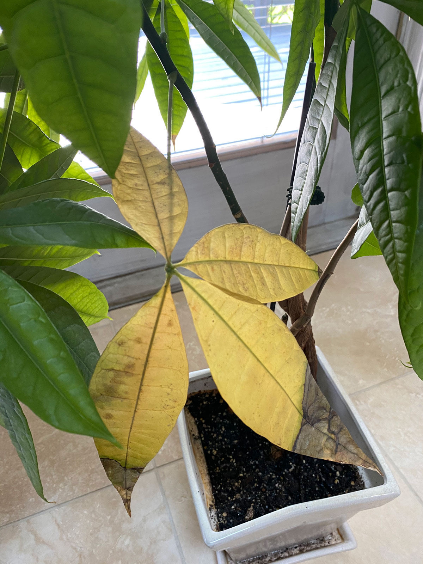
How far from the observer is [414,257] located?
224 millimetres

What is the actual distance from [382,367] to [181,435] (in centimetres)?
59

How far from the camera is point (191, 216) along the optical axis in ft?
3.83

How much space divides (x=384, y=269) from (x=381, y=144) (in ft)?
3.57

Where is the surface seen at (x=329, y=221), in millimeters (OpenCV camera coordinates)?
(404, -206, 1330)

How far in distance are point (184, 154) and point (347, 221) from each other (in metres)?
0.61

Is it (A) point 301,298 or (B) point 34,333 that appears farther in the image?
(A) point 301,298

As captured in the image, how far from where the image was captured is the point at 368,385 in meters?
0.93

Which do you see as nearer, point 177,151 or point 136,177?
point 136,177

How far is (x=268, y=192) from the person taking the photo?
3.97 ft

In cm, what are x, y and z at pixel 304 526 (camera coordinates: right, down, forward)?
(15, 39, 62)

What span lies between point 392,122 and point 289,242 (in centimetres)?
9

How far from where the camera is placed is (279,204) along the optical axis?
1.25 meters

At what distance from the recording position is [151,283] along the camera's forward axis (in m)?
1.21

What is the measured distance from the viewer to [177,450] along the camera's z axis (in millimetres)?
865

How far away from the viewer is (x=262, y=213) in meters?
1.25

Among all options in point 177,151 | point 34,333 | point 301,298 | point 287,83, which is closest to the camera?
point 34,333

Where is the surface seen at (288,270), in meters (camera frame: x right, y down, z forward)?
(0.05, -0.01, 0.27)

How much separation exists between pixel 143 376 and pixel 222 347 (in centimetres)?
5

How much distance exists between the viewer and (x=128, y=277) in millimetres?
1212

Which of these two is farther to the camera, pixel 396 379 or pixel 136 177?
pixel 396 379

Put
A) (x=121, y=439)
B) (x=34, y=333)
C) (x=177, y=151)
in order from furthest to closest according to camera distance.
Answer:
(x=177, y=151) → (x=121, y=439) → (x=34, y=333)

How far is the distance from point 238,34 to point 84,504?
84 centimetres
